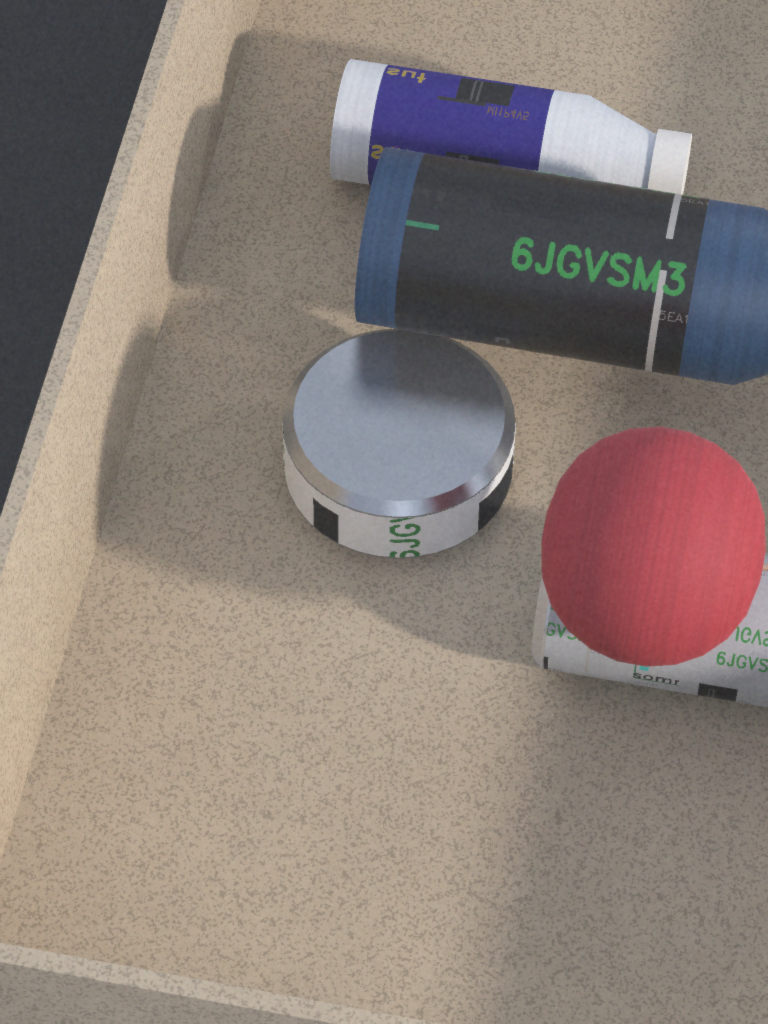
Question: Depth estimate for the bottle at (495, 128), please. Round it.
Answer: 124 centimeters

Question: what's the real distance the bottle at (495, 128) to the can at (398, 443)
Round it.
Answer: 15 centimeters

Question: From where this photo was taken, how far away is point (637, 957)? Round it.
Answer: 109 centimeters

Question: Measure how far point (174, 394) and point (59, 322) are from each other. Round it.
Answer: 6 centimeters

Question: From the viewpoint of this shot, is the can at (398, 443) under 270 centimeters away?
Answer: Yes

